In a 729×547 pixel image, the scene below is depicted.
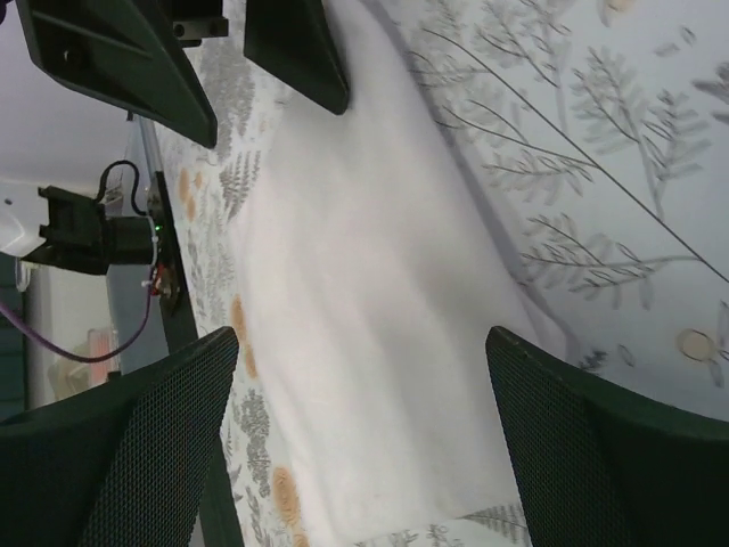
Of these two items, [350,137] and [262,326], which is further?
[262,326]

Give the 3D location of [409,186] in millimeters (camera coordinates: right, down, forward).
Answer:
(19, -40, 192)

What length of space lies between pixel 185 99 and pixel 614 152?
14.7 cm

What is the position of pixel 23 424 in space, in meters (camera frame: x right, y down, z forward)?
(-0.053, 0.023, 0.069)

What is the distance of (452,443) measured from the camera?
18.2 centimetres

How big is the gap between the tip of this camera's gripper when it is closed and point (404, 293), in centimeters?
5.2

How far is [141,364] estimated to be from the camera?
2.393 ft

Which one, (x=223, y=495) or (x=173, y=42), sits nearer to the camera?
(x=173, y=42)

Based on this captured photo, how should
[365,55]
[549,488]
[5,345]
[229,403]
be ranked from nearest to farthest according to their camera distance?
[549,488] → [365,55] → [229,403] → [5,345]

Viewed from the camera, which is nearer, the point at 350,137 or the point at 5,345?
the point at 350,137

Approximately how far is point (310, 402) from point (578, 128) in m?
0.187

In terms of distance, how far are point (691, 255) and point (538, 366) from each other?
2.35 inches

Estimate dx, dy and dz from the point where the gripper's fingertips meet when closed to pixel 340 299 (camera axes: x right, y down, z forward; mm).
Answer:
(-11, -9, 79)

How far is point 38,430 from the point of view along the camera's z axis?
2.54 inches

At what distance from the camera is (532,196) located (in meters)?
0.162

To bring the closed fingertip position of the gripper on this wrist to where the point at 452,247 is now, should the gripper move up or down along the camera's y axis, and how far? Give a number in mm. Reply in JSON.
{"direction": "up", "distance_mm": 31}

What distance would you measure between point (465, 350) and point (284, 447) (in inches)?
7.92

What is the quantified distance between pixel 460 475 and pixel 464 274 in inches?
3.21

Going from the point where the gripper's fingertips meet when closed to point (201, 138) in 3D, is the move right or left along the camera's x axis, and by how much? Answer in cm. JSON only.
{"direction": "left", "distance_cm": 6.0}

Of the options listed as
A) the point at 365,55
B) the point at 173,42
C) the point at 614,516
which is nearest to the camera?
the point at 614,516

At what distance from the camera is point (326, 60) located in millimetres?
208

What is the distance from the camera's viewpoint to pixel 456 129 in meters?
0.190

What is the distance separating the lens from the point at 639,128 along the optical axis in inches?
5.25

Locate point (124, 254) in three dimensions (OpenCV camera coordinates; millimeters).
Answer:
(-292, -29, 541)

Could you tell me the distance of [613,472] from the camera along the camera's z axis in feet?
0.240

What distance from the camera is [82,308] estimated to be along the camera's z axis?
223.5cm

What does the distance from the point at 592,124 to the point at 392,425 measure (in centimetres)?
14.6
